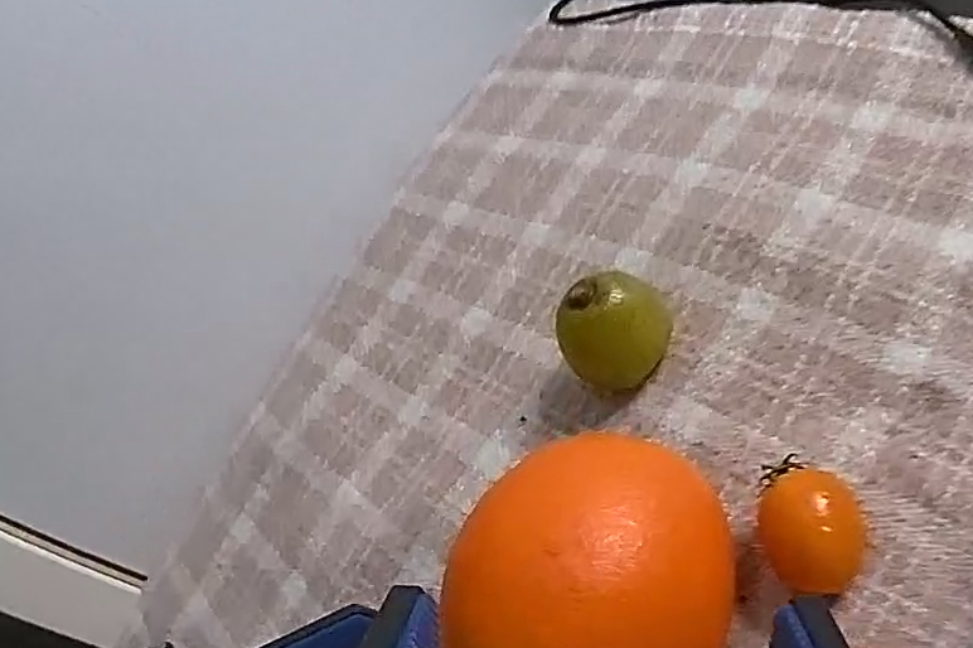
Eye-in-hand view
> Scanning this photo from top to bottom, which do you reach first, the large orange at (587, 574) or the green fruit at (615, 323)?
The green fruit
> Suppose a haze effect is added that grows stronger toward the bottom of the picture; which of the green fruit at (615, 323) or the large orange at (587, 574) looks hazier?
The large orange
> If the arm drove the camera straight at either of the large orange at (587, 574) or the green fruit at (615, 323) at the same speed, which would leave less time to stop before impact?
The large orange
> Which would a tape measure from the camera show a smaller reading for, the green fruit at (615, 323) or the large orange at (587, 574)?
The large orange
> To describe the large orange at (587, 574) compared to the green fruit at (615, 323) in real life, which word is inaccurate, bigger or smaller?
Smaller
